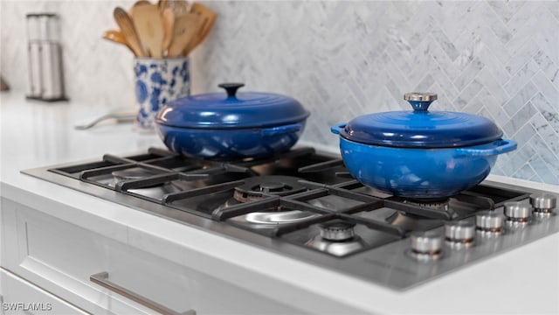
more distant of the blue and white ceramic crock / the burner cap seen at x=267, y=187: the blue and white ceramic crock
the blue and white ceramic crock seen at x=158, y=86 → pixel x=444, y=104 length: 0.7 m
the blue enameled dutch oven seen at x=420, y=149 ↔ the wooden spatula seen at x=149, y=28 distance: 1.0 m
the cast iron burner grate seen at x=275, y=193 ↔ the blue pot lid seen at x=422, y=128 distance: 0.3 m
estimated depth of the blue pot lid seen at x=422, y=128: 1.8 m
measured depth of pixel x=444, y=104: 2.2 m
pixel x=526, y=152 to the burner cap seen at x=267, y=187 dist: 0.5 m
